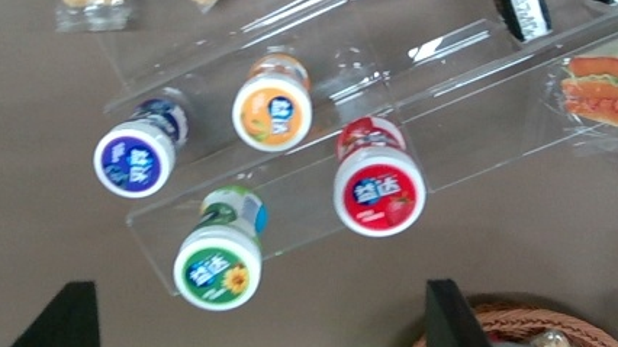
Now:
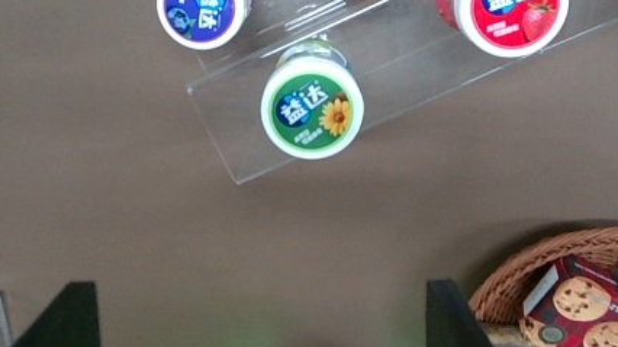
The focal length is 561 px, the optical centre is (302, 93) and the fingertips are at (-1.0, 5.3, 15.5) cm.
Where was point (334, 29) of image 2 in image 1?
[252, 170]
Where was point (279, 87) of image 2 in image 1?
[188, 257]
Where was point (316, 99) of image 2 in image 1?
[219, 266]
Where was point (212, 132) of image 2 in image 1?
[150, 254]
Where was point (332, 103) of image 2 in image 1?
[233, 270]
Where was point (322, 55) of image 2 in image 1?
[228, 224]
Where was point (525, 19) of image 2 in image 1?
[389, 209]
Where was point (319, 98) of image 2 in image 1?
[222, 266]
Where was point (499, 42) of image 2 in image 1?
[368, 226]
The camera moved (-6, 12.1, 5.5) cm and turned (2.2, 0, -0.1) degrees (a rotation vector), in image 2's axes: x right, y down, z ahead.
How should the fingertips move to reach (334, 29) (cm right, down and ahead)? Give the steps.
In image 1: (252, 170)
Lens distortion: small
Corrected for the turn = (252, 170) rotated by (-2.2, 0, 0.1) degrees = (252, 192)
Shift in y = 192 - 29 = 163 px
Pixels from centre = 192 - 93 = 99 px
Depth = (focal length * move down - pixels from centre * move ahead) / shift = (561 * 12.1 - 99 * 5.5) / 163 = (6788.1 - 544.5) / 163 = 6243.6 / 163 = 38.3 cm
Right of the camera = (x - centre x) * depth / focal length = (334 - 302) * 38.3 / 561 = 2.2 cm
Down from the camera = (y - centre y) * depth / focal length = (29 - 93) * 38.3 / 561 = -4.4 cm
From the fingertips = (right, down, depth) - fingertips = (2.2, -4.4, 38.3) - (-1.0, 5.3, 15.5) = (3.2, -9.7, 22.8) cm
Between the fingers? no
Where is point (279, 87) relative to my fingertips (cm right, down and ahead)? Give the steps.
In image 1: (188, 257)
Lens distortion: small
Corrected for the turn = (188, 257) rotated by (-2.2, 0, 0.1) degrees = (186, 280)
Shift in y = 280 - 87 = 193 px
Pixels from centre = 280 - 93 = 187 px
Depth = (focal length * move down - pixels from centre * move ahead) / shift = (561 * 12.1 - 187 * 5.5) / 193 = (6788.1 - 1028.5) / 193 = 5759.6 / 193 = 29.8 cm
Right of the camera = (x - centre x) * depth / focal length = (279 - 302) * 29.8 / 561 = -1.2 cm
Down from the camera = (y - centre y) * depth / focal length = (87 - 93) * 29.8 / 561 = -0.3 cm
From the fingertips = (right, down, depth) - fingertips = (-1.2, -0.3, 29.8) - (-1.0, 5.3, 15.5) = (-0.2, -5.6, 14.3) cm
Between the fingers? no
